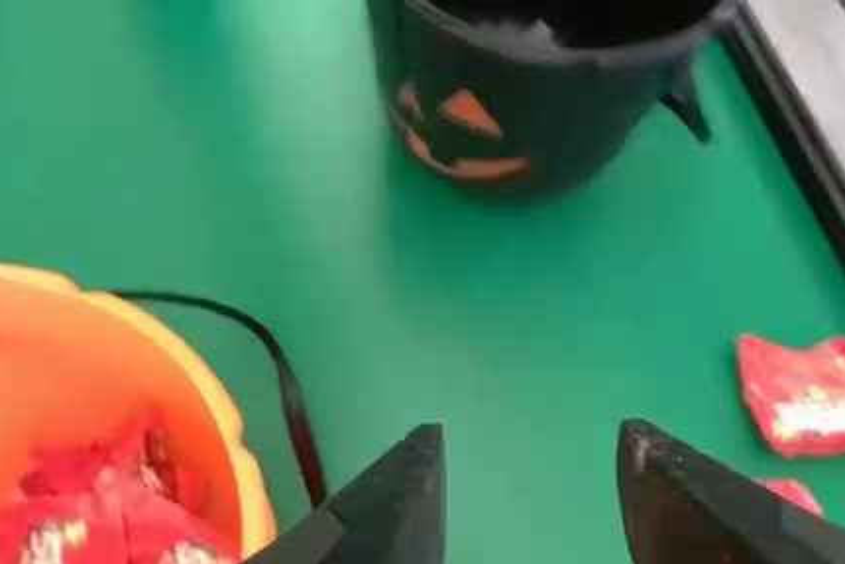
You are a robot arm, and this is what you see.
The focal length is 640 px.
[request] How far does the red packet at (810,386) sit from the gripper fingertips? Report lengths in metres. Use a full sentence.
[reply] The red packet at (810,386) sits 0.289 m from the gripper's fingertips.
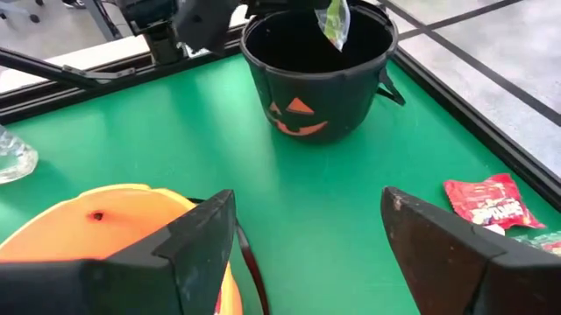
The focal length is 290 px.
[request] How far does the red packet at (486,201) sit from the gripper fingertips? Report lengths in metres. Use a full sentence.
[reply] The red packet at (486,201) sits 0.295 m from the gripper's fingertips.
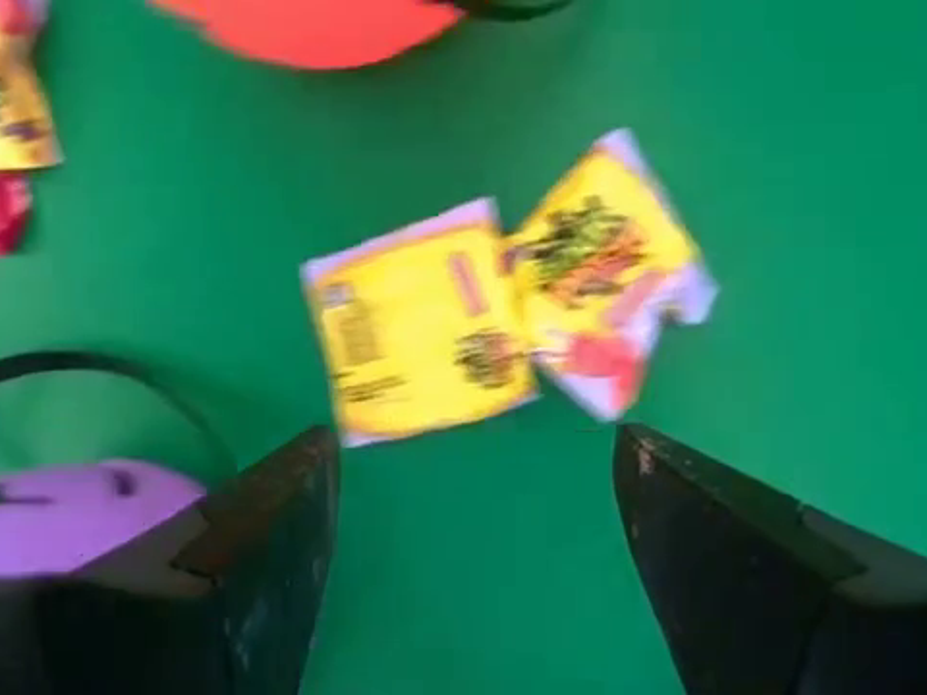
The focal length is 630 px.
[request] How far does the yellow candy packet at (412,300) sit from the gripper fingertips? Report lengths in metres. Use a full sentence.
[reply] The yellow candy packet at (412,300) sits 0.136 m from the gripper's fingertips.
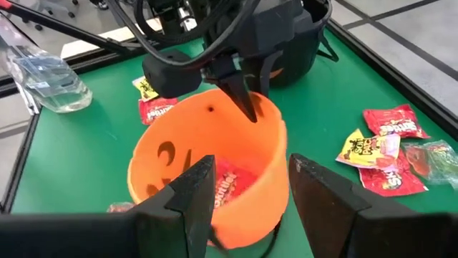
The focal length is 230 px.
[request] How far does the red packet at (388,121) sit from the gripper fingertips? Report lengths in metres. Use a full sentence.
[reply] The red packet at (388,121) sits 0.362 m from the gripper's fingertips.
